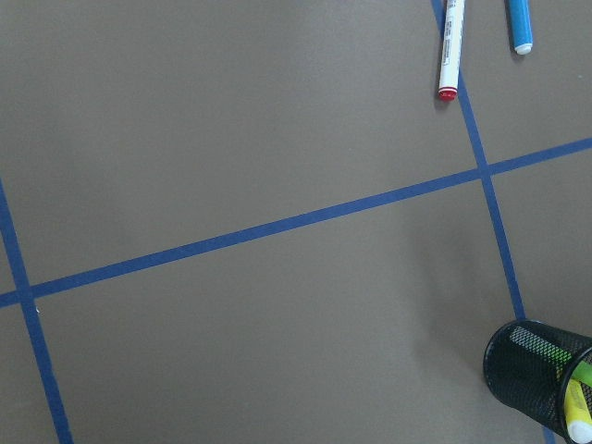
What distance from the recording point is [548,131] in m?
0.41

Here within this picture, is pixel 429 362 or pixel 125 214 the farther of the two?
pixel 429 362

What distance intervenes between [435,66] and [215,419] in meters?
0.36

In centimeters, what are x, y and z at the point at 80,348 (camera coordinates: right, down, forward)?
(-16.9, 9.8, 33.7)

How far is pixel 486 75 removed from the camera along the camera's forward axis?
1.304 ft

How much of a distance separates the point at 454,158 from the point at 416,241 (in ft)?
0.28

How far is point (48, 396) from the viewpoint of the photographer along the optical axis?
0.33m

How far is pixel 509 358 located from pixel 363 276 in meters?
0.14

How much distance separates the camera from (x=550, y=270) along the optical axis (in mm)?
403

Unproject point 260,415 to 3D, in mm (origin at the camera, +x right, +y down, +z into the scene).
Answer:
(-30, 160, 358)

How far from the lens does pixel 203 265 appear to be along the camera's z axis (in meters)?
0.35

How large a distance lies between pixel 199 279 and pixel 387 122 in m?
0.21

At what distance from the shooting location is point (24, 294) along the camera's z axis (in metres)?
0.33

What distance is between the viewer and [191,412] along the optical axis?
34.9cm

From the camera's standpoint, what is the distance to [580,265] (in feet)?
1.34

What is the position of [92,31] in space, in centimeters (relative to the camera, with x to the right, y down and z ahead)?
(-16.4, -15.4, 34.4)

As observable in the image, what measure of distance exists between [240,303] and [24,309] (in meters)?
0.17

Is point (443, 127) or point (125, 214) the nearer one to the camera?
point (125, 214)

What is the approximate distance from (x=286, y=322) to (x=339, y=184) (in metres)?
0.13

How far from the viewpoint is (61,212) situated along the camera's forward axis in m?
0.34

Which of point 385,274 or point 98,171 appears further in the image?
point 385,274
